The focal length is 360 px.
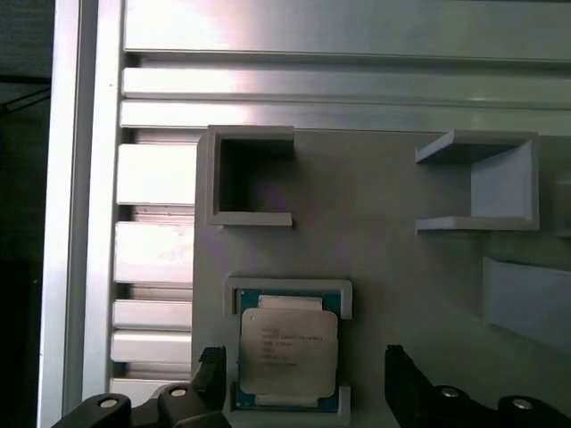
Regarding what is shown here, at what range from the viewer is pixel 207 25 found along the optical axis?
0.18 m

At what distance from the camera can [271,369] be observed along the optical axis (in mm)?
155

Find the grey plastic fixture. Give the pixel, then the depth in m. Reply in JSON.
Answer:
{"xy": [384, 267], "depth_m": 0.171}

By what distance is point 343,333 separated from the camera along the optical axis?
0.558ft

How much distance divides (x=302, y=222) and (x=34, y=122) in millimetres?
1205

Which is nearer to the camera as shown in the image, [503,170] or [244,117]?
[503,170]

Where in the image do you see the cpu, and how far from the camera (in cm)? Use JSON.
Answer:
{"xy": [289, 350], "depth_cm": 15.5}

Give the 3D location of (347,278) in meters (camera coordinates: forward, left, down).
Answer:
(0.171, -0.031, 0.029)

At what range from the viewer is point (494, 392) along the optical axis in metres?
0.17

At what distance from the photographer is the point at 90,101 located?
184 millimetres

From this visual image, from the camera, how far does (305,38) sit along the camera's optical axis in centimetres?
18.2

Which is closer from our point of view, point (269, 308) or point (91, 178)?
point (269, 308)

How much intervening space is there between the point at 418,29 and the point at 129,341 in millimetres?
219

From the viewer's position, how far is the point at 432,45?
7.14 inches

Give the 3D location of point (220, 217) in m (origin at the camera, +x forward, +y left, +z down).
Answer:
(0.134, 0.024, 0.000)

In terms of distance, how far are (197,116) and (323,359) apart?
133 mm

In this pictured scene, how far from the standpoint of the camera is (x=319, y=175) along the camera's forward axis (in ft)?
0.57

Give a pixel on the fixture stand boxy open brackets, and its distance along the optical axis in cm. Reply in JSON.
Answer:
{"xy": [250, 221], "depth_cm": 13.4}

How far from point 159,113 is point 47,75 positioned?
1158 millimetres
